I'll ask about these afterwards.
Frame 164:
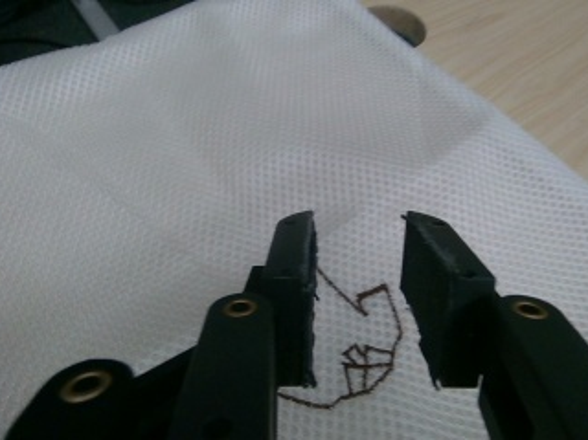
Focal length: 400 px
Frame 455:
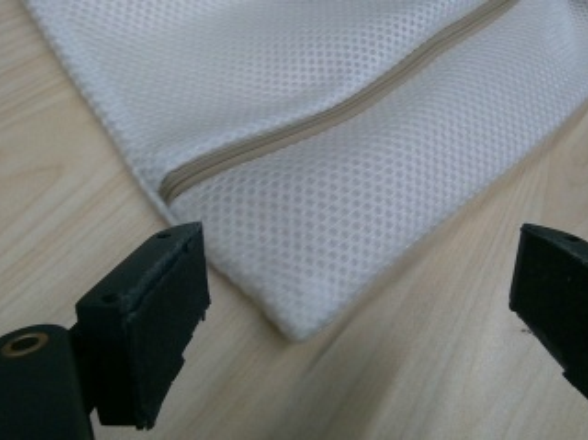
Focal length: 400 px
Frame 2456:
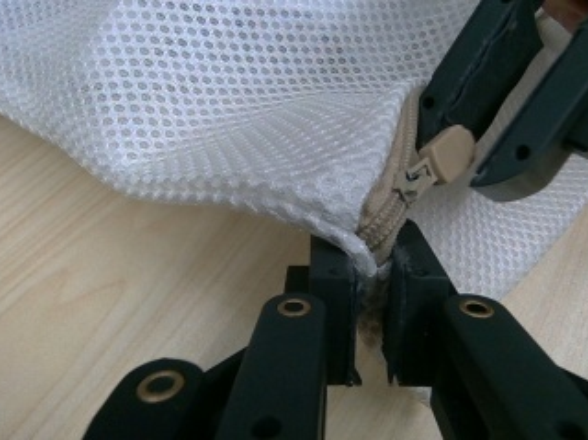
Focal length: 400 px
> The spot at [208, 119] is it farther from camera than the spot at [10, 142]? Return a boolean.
false
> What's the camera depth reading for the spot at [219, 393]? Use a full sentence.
The camera sees the spot at [219, 393] at a depth of 6.4 centimetres.
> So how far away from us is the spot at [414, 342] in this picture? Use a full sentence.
Seen from the camera, the spot at [414, 342] lies at a depth of 7.4 centimetres.
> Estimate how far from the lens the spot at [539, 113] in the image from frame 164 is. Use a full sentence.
The spot at [539, 113] in the image from frame 164 lies at roughly 22.4 centimetres from the camera.
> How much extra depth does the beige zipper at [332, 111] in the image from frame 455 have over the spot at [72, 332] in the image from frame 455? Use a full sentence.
The front-to-back separation from the spot at [72, 332] in the image from frame 455 back to the beige zipper at [332, 111] in the image from frame 455 is 9.6 centimetres.
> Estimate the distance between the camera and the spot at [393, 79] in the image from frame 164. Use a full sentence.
The distance between the lens and the spot at [393, 79] in the image from frame 164 is 23.9 centimetres.
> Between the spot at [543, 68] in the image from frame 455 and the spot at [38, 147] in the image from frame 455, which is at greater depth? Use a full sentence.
Comparing the spot at [38, 147] in the image from frame 455 and the spot at [543, 68] in the image from frame 455, the more distant object is the spot at [543, 68] in the image from frame 455.
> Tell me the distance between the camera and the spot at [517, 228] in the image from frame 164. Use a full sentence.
The spot at [517, 228] in the image from frame 164 lies at roughly 18.4 centimetres from the camera.
